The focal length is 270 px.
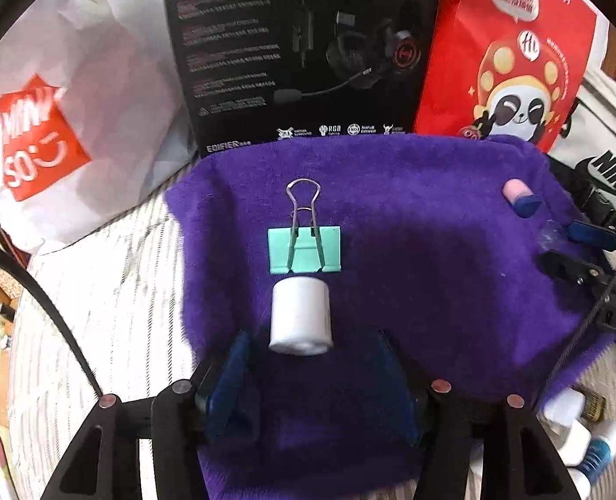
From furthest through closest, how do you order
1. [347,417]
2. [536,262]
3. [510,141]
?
1. [510,141]
2. [536,262]
3. [347,417]

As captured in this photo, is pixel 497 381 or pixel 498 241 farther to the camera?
pixel 498 241

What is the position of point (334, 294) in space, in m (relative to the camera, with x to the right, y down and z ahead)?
(0.015, 0.025, 0.151)

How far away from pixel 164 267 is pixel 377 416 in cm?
16.5

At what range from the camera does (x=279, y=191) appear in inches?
7.35

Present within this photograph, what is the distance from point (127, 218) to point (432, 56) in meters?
0.302

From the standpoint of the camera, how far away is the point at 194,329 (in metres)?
0.107

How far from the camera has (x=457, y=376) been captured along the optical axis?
0.394 feet

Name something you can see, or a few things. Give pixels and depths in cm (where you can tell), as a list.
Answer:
- white Miniso bag (54, 107)
- white cylinder cap (300, 316): 11.7 cm
- purple towel (424, 277): 15.6 cm
- mint binder clip (305, 249): 15.3 cm
- black headset box (302, 51): 16.2 cm

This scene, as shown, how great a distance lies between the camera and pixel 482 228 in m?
0.180

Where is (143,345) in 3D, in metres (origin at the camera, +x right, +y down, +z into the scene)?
(-0.104, 0.058, 0.137)

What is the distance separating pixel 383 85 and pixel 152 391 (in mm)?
283

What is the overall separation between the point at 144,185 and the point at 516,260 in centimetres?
31.3

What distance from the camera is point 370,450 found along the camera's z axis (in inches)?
3.94

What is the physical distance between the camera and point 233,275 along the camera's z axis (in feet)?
0.481

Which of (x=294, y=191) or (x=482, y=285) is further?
(x=294, y=191)

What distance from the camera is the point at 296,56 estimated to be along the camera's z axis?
0.166 metres

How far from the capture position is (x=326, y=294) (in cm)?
12.9
